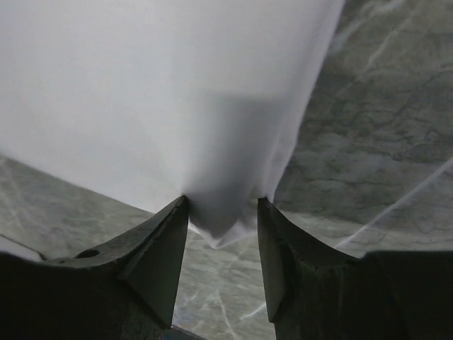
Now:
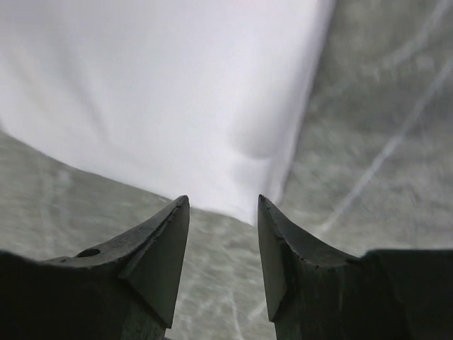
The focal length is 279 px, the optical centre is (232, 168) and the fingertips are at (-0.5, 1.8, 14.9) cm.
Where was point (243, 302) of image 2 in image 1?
[232, 303]
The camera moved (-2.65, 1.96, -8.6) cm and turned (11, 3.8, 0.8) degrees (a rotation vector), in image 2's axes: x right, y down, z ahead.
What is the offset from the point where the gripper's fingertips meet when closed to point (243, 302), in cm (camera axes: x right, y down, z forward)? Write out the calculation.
Same point in image 1: (232, 303)
Lens distortion: small
Without the rotation = (232, 303) rotated by (-11, -3.8, -0.8) degrees = (215, 377)
Shift in y = 377 - 302 = 75 px
Pixels from centre = 377 - 168 = 209 px
Depth = (focal length * move down - pixels from centre * move ahead) / shift = (279 * 1.96 - 209 * (-8.6)) / 75 = (546.84 - (-1797.4)) / 75 = 2344.24 / 75 = 31.3 cm
Right of the camera = (x - centre x) * depth / focal length = (243 - 232) * 31.3 / 279 = 1.2 cm
Down from the camera = (y - centre y) * depth / focal length = (302 - 168) * 31.3 / 279 = 15.0 cm
Offset = (right, down, depth) - fingertips = (1.2, 15.0, 31.3) - (-0.5, 1.8, 14.9) = (1.7, 13.2, 16.4) cm
If I closed now, would that point be between the fingertips? no
